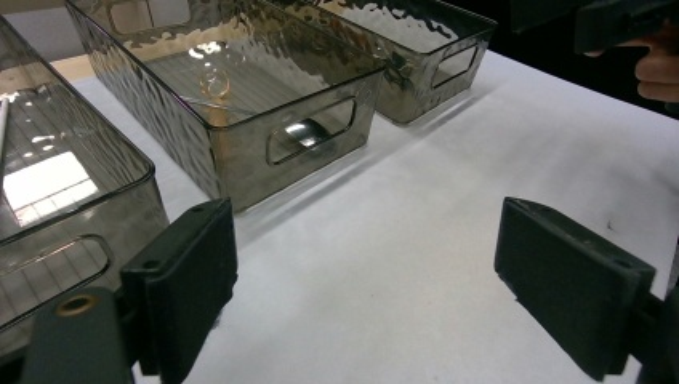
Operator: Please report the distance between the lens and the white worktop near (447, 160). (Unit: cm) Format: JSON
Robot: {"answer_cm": 32.2}
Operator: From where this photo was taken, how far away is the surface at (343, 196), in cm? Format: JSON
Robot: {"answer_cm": 27.5}
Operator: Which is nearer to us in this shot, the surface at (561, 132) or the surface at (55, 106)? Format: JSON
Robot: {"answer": "surface at (55, 106)"}
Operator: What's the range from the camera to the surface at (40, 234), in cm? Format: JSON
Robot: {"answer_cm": 13.7}
